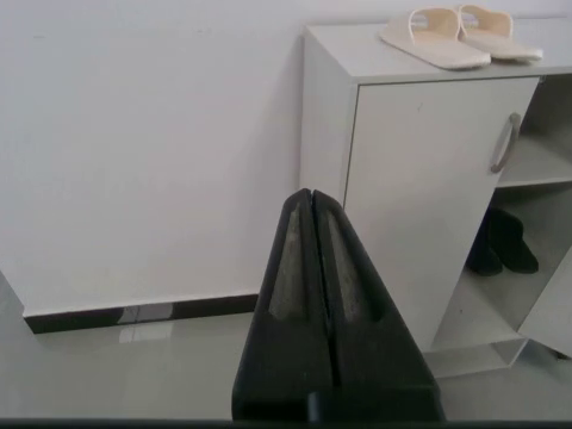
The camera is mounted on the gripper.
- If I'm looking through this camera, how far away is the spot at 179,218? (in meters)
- Depth: 0.49 meters.
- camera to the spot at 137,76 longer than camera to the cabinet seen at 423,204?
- Yes
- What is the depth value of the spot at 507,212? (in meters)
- Depth: 0.49 meters.
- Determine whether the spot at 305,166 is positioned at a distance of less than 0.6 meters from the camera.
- Yes
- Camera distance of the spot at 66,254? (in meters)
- Close to 0.50 meters.
